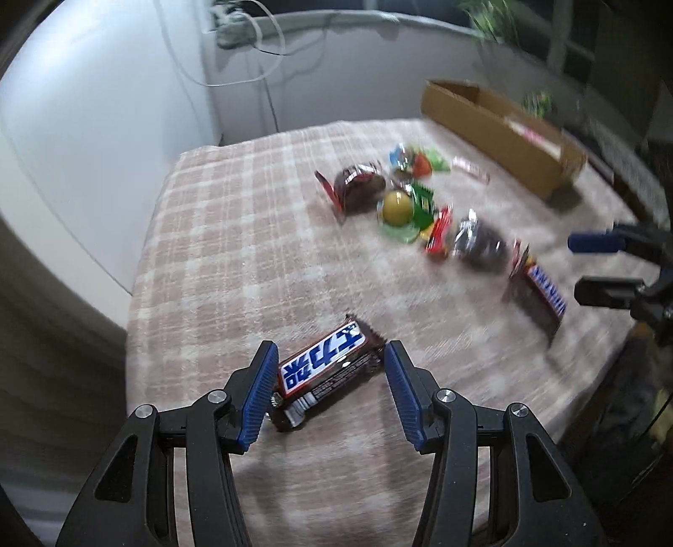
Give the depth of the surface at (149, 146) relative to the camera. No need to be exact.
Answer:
Approx. 23 cm
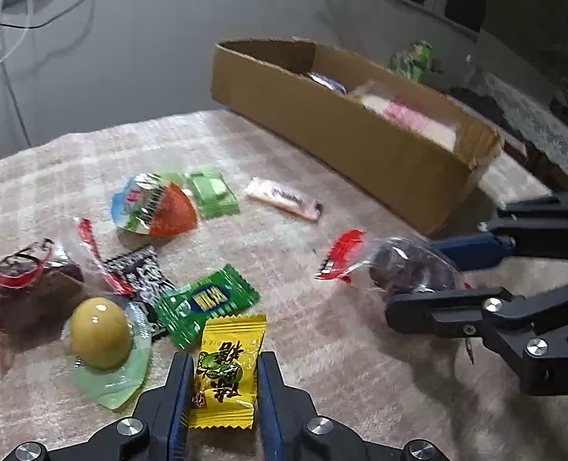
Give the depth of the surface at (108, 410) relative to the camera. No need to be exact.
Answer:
Approx. 10 cm
